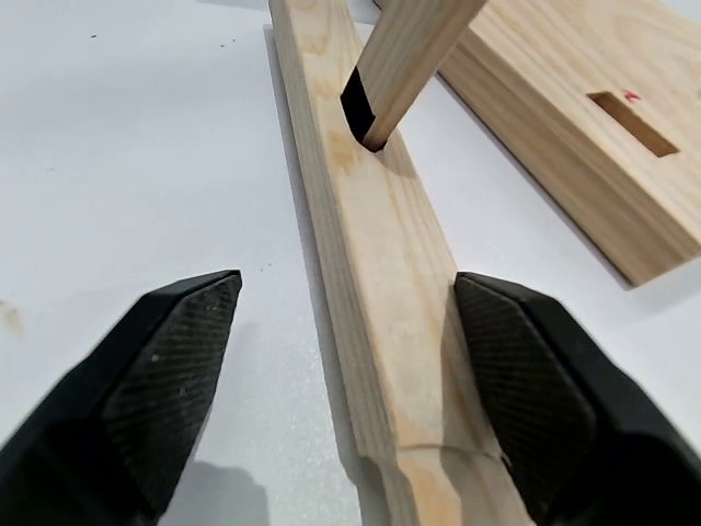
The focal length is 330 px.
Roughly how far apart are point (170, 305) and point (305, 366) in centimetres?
4.6

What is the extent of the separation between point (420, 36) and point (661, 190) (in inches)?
4.25

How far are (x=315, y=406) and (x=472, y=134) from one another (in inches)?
5.91

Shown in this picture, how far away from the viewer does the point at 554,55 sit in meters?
0.15

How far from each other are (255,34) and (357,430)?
0.664ft

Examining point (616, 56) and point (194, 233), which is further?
point (616, 56)

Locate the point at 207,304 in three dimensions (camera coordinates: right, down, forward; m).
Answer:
(-0.034, 0.008, 0.079)

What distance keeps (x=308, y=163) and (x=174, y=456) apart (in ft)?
0.29

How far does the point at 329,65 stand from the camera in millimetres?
123

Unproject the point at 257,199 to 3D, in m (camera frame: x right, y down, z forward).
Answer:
(-0.036, -0.028, 0.129)

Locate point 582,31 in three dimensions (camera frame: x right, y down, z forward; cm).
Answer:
(11.8, -12.2, 16.7)

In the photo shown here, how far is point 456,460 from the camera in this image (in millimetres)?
68

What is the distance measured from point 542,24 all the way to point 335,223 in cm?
16.6

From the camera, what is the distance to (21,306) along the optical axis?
0.324ft

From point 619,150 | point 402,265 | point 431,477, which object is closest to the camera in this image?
point 431,477

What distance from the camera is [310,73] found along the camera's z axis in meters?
0.12

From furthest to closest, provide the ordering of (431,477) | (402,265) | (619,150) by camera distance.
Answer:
(619,150)
(402,265)
(431,477)

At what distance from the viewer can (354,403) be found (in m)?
0.08

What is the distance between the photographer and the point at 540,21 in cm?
16.7

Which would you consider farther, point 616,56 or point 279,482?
point 616,56

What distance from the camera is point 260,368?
98 mm

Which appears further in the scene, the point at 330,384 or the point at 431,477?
the point at 330,384

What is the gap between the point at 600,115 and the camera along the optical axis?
0.446 ft
